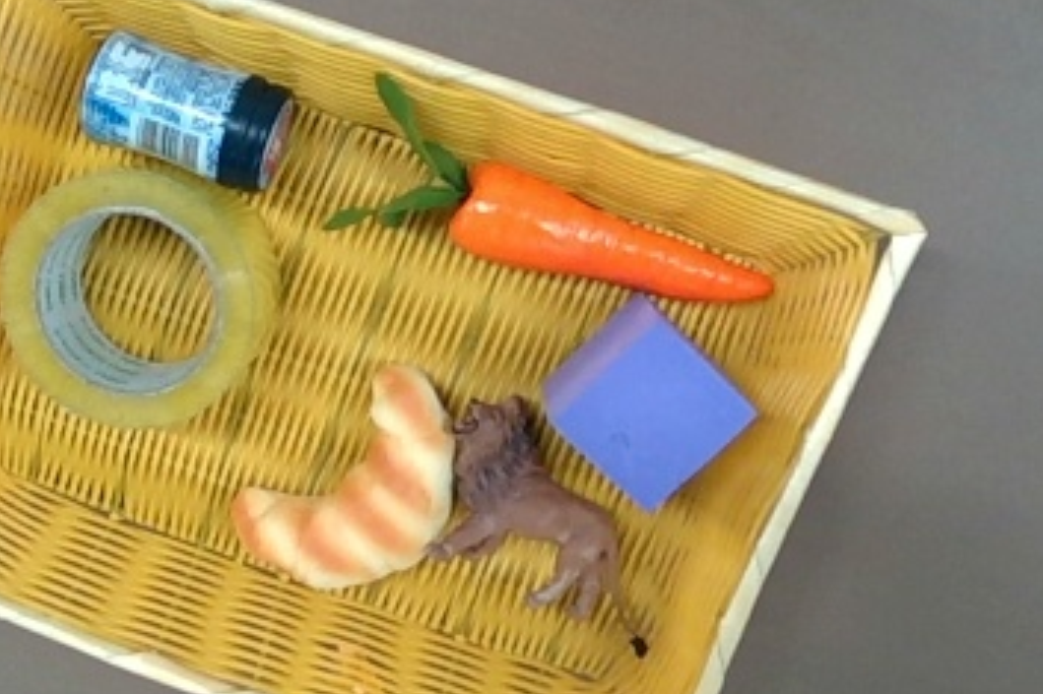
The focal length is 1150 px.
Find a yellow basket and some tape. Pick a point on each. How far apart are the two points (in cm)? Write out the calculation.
Yellow basket: at (72, 527), depth: about 54.6 cm
Tape: at (78, 364), depth: about 49.7 cm
Difference in the image plane: about 8.1 cm
Depth difference = 54.6 - 49.7 = 4.9 cm
Straight-line distance = sqrt(difference in the image plane^2 + depth difference^2) = sqrt(8.1^2 + 4.9^2) = 9.5 cm
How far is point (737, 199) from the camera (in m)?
0.459
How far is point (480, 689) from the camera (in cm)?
53.2
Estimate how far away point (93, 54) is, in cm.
50.7
